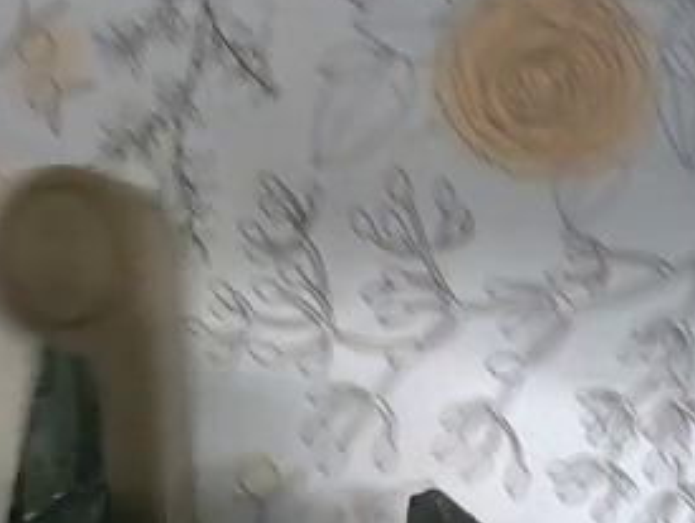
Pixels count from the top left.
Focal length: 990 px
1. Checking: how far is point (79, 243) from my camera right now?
Point (79, 243) sits about 13.8cm away.
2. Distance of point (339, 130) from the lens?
Somewhere near 18.3cm.
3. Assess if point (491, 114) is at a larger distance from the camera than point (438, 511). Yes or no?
Yes
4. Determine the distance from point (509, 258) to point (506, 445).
It's about 3.3cm.
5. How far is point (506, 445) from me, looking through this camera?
17.0cm.
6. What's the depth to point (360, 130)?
18.3cm from the camera.
